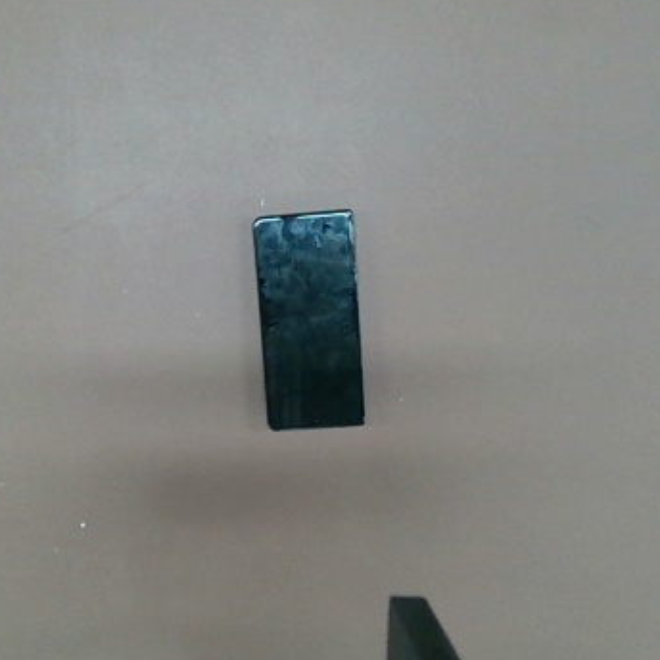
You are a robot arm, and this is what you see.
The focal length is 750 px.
The approach depth from the fingertips to the phone at <304, 252> is about 37.8cm.
The end effector points straight at the phone at <304, 252> after shifting 7.0cm right and 8.1cm up.
